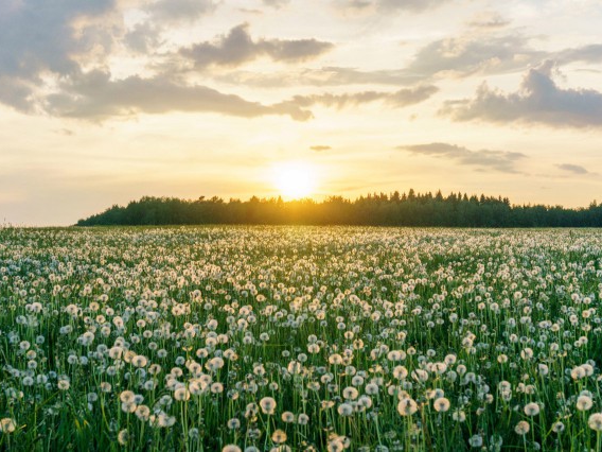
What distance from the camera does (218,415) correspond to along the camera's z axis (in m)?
4.29

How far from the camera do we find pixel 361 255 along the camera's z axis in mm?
16260

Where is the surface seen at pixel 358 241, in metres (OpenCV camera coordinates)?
(2.28, 0.61, 22.36)

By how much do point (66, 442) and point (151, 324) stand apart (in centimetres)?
299

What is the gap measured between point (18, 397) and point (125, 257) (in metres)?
11.3

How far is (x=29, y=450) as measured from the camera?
345 cm

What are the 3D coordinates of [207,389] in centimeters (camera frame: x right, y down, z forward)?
(-63, 110, 378)

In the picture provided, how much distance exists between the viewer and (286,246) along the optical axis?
64.2ft

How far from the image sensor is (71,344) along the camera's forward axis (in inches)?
235

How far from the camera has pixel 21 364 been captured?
207 inches

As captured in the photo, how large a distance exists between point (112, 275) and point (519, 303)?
719 centimetres

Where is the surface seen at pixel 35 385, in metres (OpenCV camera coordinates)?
(-2.16, 1.30, 4.59)

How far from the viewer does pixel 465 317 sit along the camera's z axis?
8.16 m

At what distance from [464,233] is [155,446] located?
98.8ft

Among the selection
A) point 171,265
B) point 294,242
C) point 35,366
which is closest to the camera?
point 35,366

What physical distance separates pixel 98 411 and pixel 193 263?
888cm

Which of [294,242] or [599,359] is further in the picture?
[294,242]

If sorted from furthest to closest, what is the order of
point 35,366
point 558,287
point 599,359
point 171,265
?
point 171,265
point 558,287
point 599,359
point 35,366

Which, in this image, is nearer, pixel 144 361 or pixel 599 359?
pixel 144 361

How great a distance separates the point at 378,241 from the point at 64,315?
16.2 meters

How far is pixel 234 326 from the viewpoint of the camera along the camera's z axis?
6.24 meters

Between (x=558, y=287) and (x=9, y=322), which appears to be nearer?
(x=9, y=322)

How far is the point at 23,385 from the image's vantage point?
4554 millimetres
